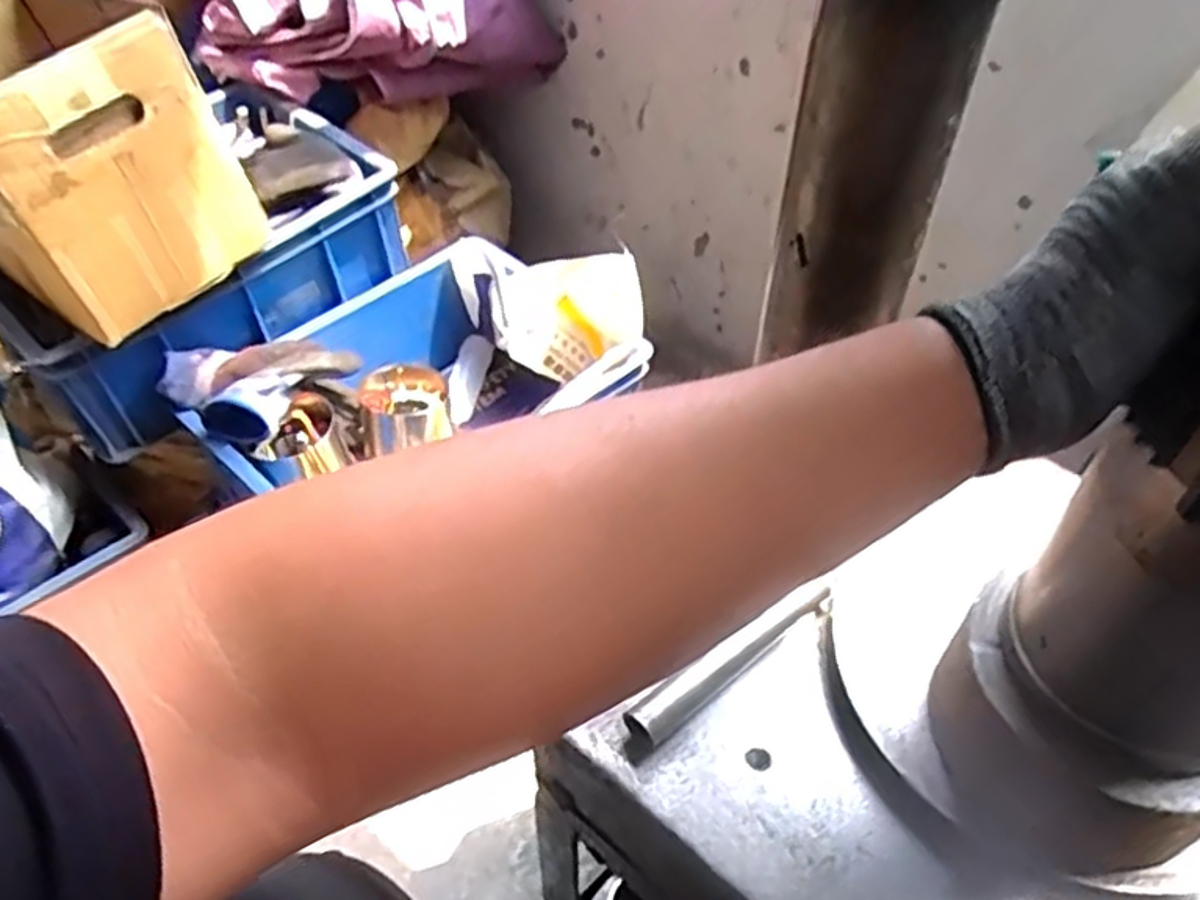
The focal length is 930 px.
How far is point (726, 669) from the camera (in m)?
0.523
